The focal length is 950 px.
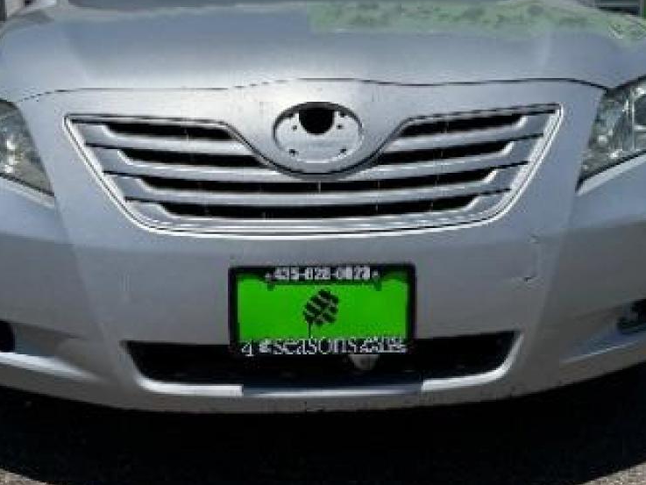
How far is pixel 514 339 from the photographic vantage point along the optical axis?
6.58ft

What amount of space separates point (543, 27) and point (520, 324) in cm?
76

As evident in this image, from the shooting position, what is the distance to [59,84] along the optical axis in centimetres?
204

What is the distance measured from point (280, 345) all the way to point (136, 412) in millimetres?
903

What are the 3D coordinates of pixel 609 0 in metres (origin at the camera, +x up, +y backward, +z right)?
(3.14, -12.29, 3.72)

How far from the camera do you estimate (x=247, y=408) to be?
2.00 meters

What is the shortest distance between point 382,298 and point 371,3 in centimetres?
95

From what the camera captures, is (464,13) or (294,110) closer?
(294,110)

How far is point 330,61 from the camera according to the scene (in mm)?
2013

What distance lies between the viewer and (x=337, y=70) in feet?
6.53

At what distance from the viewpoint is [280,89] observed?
1.96 meters

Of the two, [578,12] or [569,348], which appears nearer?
[569,348]

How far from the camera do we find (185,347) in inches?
80.1

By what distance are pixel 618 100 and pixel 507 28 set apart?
315mm

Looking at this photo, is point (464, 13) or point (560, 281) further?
point (464, 13)

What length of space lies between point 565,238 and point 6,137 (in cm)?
122

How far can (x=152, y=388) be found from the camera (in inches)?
79.0

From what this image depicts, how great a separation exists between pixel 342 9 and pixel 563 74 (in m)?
0.63

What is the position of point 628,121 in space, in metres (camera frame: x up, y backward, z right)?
(0.27, -2.15, 0.69)

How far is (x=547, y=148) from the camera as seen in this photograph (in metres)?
1.98

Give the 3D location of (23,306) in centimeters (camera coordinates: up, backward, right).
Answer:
(-13, -201, -63)
